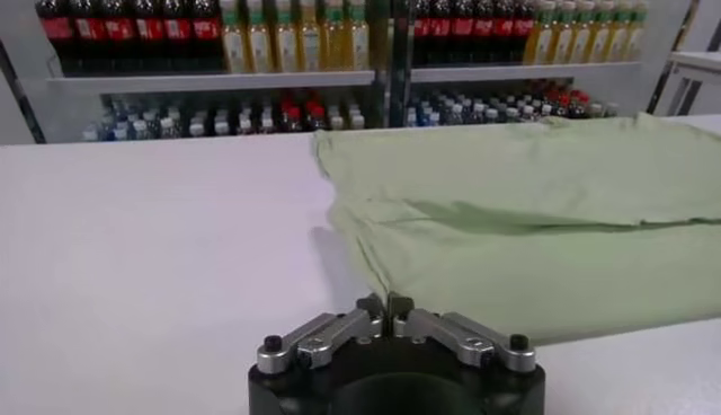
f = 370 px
**Question:** What distance separates pixel x=464, y=34 from the camera (inches)? Roughly is fine. Don't use digits.
**Answer:** Forty-three inches.

**Question:** What's the camera's distance to pixel x=78, y=19 (inches)? Roughly is fine. Don't use digits.
**Answer:** Thirty-four inches.

**Question:** Out of pixel x=487, y=46 and pixel x=211, y=61, which one is the farther away?
**Answer:** Pixel x=487, y=46.

**Question:** What's the distance from my viewpoint to pixel x=684, y=28 (inches)? Roughly is fine. Don't use digits.
**Answer:** Forty-five inches.

**Question:** Need depth of pixel x=239, y=63 from the camera. Give it in inches. Roughly is fine. Don't use digits.
**Answer:** Thirty-eight inches.

**Question:** What distance separates pixel x=566, y=69 from the camera (inches)? Roughly is fine. Don't use digits.
**Answer:** Forty-seven inches.

**Question:** So how far is pixel x=78, y=19 from pixel x=566, y=69 (inches)? Roughly is fine. Don't use digits.
**Answer:** Fifty-four inches.

**Question:** Q: distance between pixel x=464, y=34 and pixel x=684, y=28 (inches)? Roughly is fine. Don't use digits.
**Answer:** Twenty-eight inches.

